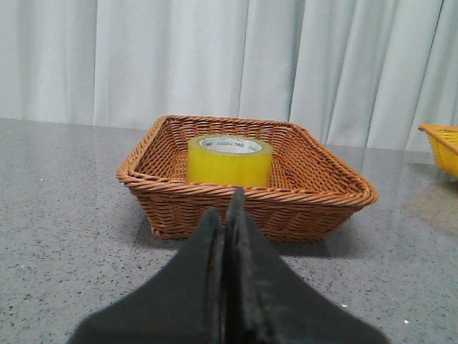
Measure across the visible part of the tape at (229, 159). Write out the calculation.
Real size ≈ 10.5 cm
Opposite edges: (188, 157), (271, 163)
Size in pixels = √((271 − 188)² + (163 − 157)²) = 83 px
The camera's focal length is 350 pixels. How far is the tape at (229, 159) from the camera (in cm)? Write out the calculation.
Distance = focal length × real size / size in pixels = 350 × 10.5 / 83 = 44.3 cm
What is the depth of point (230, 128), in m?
0.619
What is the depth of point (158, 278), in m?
0.076
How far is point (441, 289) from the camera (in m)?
0.300
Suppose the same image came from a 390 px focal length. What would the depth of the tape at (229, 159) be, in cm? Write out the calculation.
Distance = focal length × real size / size in pixels = 390 × 10.5 / 83 = 49.3 cm
